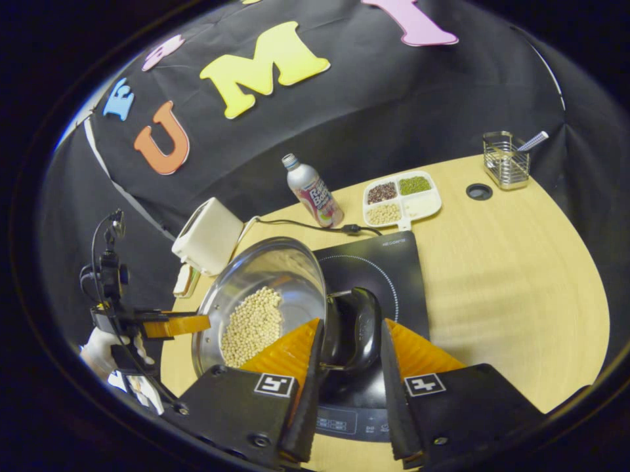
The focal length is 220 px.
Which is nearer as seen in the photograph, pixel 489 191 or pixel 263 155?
pixel 489 191

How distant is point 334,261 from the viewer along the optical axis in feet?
1.082

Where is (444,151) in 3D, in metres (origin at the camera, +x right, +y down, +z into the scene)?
(0.374, -0.295, 0.497)

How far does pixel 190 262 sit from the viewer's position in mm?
560

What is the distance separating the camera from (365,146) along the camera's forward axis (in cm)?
55.3

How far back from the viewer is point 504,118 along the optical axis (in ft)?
1.012

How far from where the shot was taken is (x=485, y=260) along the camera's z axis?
22.2 cm

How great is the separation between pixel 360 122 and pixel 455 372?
2.020 feet

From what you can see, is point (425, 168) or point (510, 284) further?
point (425, 168)

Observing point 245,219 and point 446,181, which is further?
point 245,219

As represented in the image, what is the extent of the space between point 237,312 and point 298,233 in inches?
11.17

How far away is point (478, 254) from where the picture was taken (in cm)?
23.5

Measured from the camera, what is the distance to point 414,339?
97mm

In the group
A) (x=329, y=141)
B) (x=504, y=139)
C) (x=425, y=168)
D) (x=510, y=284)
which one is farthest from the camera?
(x=329, y=141)

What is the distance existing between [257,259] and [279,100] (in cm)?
51.1

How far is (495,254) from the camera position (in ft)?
0.712

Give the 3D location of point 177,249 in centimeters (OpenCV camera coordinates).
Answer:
(-41.9, 4.1, 53.4)

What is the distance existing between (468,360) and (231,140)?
829 mm

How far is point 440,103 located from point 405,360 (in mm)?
630

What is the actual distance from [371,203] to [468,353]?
37.3 cm

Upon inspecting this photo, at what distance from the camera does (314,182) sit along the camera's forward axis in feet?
1.316

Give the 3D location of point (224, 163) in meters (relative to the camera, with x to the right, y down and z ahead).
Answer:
(-0.339, -0.292, 0.672)

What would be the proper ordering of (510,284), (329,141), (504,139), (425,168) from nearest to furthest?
1. (510,284)
2. (504,139)
3. (425,168)
4. (329,141)
